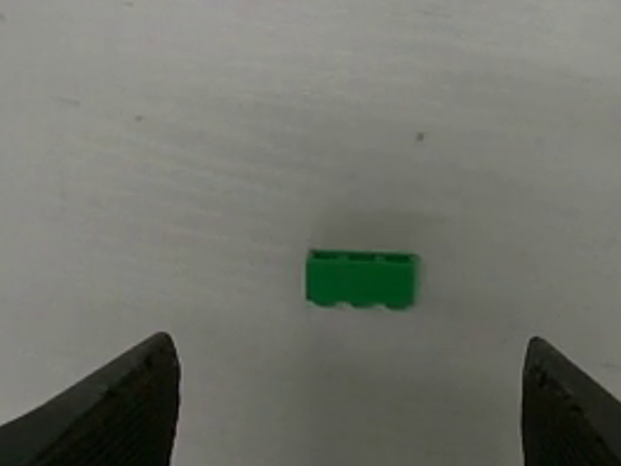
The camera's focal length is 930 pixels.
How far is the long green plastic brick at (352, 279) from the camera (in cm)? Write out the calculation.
Real size: about 2.4 cm
Edge pixels: (306, 278), (414, 281)
Size in pixels = sqrt((414 - 306)^2 + (281 - 278)^2) = 108 px
Depth = focal length * real size / size in pixels = 930 * 2.4 / 108 = 20.7 cm
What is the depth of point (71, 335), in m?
0.215
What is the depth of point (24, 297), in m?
0.213
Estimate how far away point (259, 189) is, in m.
0.202
